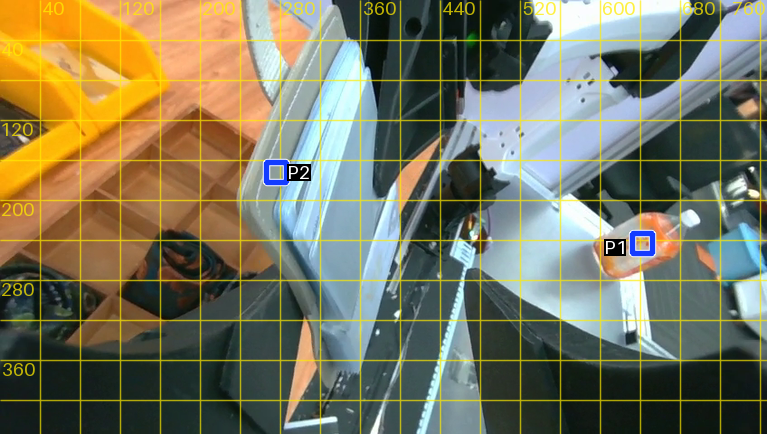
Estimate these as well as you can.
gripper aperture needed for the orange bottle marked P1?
Looks like 0.108 m.
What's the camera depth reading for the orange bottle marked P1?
Its depth is about 0.788 m.
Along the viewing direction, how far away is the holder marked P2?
About 0.105 m.
